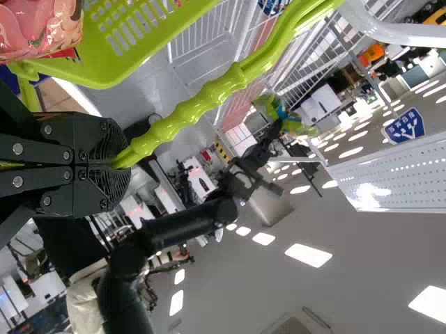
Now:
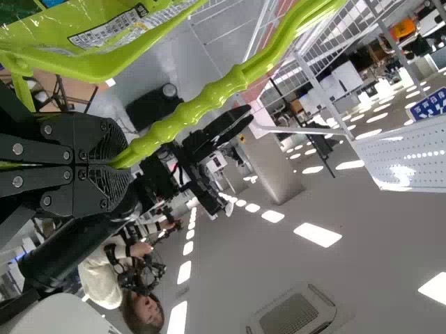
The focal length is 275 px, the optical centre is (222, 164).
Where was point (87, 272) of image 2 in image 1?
[74, 308]
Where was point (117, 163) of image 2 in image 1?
on the gripper
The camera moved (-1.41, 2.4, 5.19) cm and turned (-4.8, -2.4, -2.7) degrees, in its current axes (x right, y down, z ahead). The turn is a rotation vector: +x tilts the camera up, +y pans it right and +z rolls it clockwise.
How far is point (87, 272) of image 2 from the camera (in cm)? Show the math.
Same point in image 1: (74, 308)
Lens distortion: small
With the camera's turn undone = (74, 308) rotated by (4.8, 2.4, 2.7) degrees = (88, 271)
Shift in x = 88 − 87 = 1 px, too small to triangulate
Depth by eye ≈ 179.7 cm
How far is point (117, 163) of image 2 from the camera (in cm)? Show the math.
Same point in image 1: it moves with the camera, so can't triangulate
Depth by eye ≈ 20.0 cm
